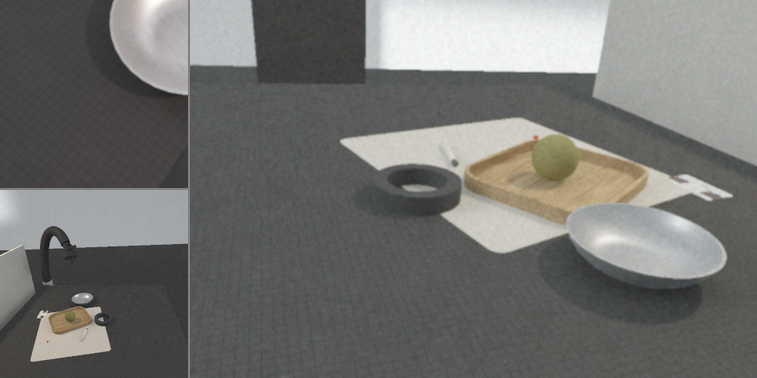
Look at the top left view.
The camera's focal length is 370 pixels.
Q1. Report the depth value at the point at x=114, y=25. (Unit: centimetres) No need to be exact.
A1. In this image, the depth of the point at x=114, y=25 is roughly 36 cm.

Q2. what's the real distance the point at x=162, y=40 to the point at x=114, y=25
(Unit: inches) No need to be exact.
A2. The point at x=162, y=40 and the point at x=114, y=25 sit about 2 in from each other.

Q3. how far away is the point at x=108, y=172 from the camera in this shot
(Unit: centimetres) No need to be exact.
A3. The point at x=108, y=172 is at a depth of 35 cm.

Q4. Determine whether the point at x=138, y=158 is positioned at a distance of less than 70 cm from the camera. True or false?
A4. True.

